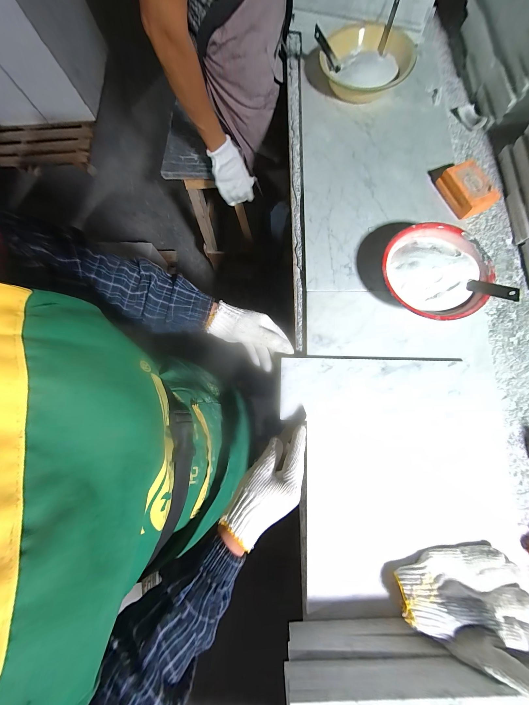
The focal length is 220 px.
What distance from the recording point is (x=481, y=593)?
0.296 m

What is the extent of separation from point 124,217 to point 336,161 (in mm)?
1583

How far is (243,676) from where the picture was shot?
0.918 m

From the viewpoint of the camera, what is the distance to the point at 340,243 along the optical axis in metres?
0.421

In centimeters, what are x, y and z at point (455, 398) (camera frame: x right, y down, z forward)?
(30.2, 7.3, 35.2)

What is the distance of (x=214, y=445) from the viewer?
331mm

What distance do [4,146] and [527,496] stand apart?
287.3cm

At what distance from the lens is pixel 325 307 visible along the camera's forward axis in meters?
0.404

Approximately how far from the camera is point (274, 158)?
0.712 meters

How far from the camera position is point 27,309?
15.7cm

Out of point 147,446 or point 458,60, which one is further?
point 458,60

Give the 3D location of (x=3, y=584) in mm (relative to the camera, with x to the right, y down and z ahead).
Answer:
(-125, 111, 106)

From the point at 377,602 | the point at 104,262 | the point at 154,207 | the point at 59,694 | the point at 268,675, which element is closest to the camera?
the point at 59,694

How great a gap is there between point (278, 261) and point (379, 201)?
78.9cm

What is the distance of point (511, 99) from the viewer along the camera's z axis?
0.403 metres

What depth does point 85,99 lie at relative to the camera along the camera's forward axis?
1.399m

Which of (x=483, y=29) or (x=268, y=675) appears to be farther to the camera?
(x=268, y=675)

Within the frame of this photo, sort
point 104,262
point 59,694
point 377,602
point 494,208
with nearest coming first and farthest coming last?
point 59,694, point 104,262, point 377,602, point 494,208

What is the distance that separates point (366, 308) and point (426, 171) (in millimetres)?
320

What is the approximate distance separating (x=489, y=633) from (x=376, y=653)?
13.4 centimetres

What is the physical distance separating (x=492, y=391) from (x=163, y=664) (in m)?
0.538

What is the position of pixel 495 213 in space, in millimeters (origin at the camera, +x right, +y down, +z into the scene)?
(444, -266, 428)

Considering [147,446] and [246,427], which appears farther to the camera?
[246,427]
